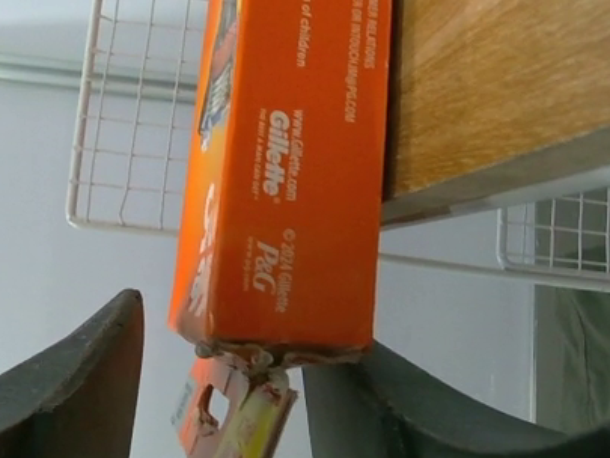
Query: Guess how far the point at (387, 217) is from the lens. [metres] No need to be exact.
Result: Around 0.10 metres.
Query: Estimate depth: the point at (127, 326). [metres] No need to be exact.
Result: 0.12 metres or so.
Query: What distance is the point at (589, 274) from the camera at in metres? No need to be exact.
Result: 0.25 metres, roughly.
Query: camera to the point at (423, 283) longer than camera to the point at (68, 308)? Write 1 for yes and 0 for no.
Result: 1
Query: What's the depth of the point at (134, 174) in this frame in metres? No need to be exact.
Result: It's roughly 0.70 metres from the lens.
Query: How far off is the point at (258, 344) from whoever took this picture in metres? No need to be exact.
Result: That's 0.08 metres.
